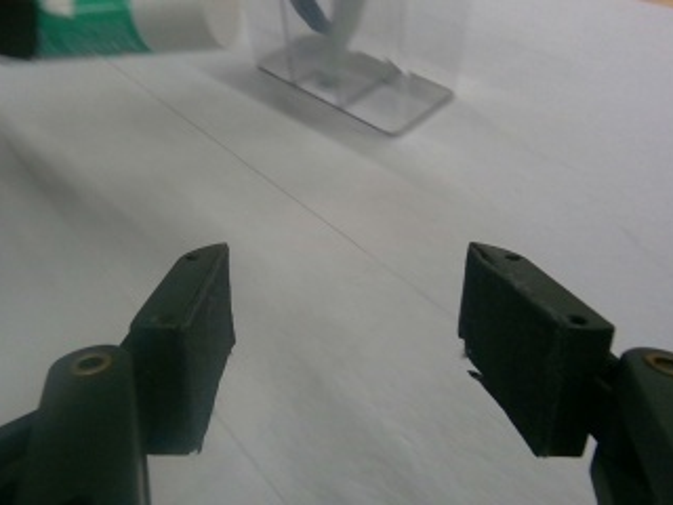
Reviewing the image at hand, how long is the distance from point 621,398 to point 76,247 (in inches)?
8.87

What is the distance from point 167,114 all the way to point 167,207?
85mm

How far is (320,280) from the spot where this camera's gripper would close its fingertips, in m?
0.085

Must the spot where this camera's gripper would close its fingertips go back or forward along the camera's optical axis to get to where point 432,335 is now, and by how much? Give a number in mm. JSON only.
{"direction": "forward", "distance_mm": 67}

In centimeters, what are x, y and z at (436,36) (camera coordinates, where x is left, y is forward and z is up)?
(-4.8, 22.6, 10.5)

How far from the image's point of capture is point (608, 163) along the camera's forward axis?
234 mm

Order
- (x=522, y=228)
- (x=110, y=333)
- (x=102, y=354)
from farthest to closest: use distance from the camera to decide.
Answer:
1. (x=522, y=228)
2. (x=110, y=333)
3. (x=102, y=354)

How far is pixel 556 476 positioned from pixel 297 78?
24.3 centimetres

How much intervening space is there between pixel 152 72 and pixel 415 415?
0.952 feet

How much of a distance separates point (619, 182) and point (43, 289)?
0.902 ft

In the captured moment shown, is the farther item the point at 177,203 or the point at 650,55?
the point at 650,55

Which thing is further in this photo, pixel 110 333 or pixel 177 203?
pixel 177 203

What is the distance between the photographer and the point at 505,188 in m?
0.226

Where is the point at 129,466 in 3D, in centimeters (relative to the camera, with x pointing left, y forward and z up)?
(2.3, 4.8, -2.3)

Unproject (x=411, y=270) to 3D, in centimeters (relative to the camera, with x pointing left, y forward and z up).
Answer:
(-3.2, 19.9, -0.8)

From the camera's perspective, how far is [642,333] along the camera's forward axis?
17.7cm

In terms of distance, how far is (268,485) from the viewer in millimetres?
148

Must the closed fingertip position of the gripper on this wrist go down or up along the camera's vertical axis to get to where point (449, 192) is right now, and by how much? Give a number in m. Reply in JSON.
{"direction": "up", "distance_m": 0.035}

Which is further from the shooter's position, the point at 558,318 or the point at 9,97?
the point at 9,97

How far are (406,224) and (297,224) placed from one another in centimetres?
5.1

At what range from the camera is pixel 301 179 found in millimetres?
238

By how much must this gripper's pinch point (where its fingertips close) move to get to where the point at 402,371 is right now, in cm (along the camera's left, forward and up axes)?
(-2.3, 5.8, -3.8)

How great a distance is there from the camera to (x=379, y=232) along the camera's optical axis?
212mm

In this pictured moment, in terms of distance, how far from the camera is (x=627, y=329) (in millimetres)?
178

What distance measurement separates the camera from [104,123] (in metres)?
0.281

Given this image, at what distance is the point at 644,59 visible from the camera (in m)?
0.289

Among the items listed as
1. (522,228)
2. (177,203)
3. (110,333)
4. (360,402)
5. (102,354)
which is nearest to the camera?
(102,354)
